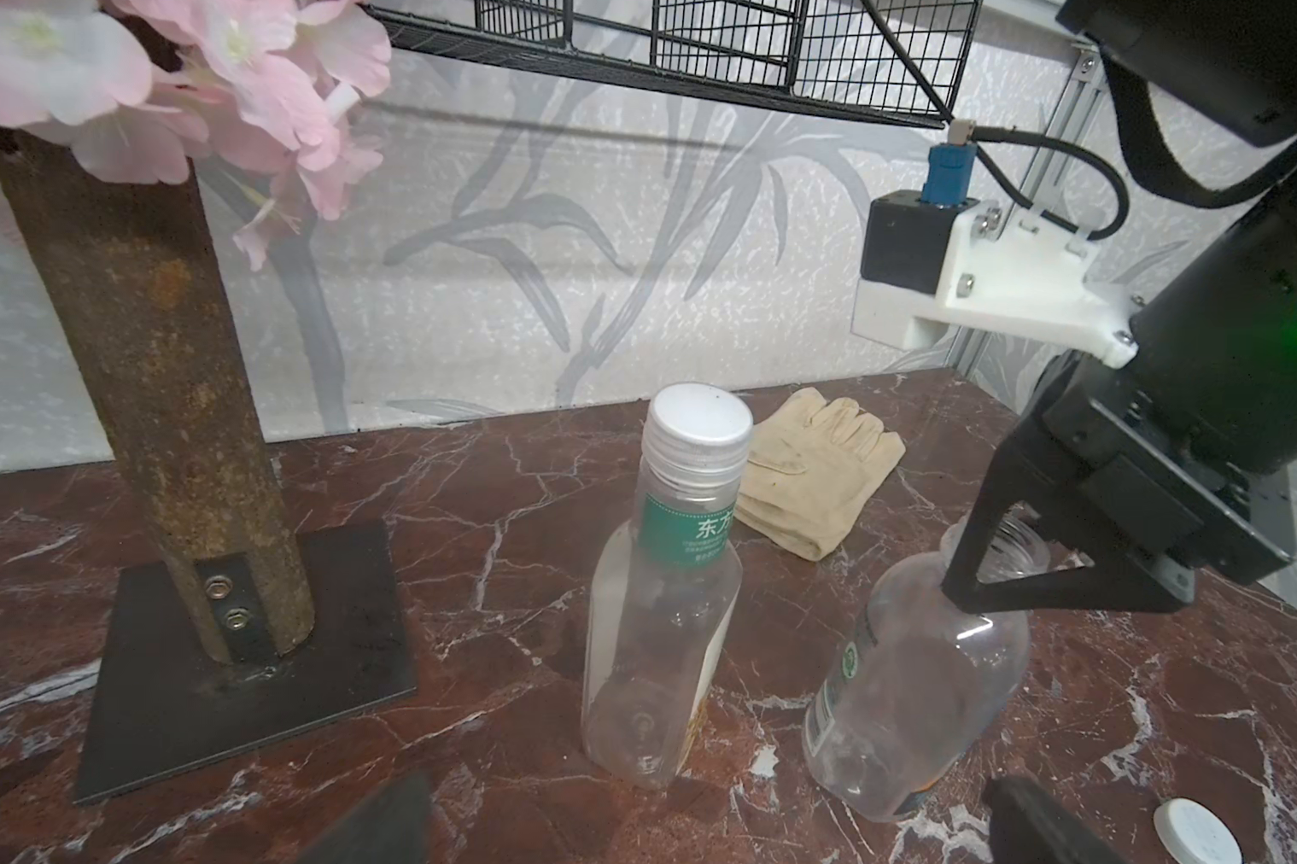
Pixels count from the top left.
* **spatial distance the loose white cap near <1198, 838> to the green-banded bottle near <666, 595> (cm):** 35.6
* **the green-banded bottle near <666, 595> span across (cm):** 6.1
* **the loose white cap near <1198, 838> depth estimate (cm):** 33.6
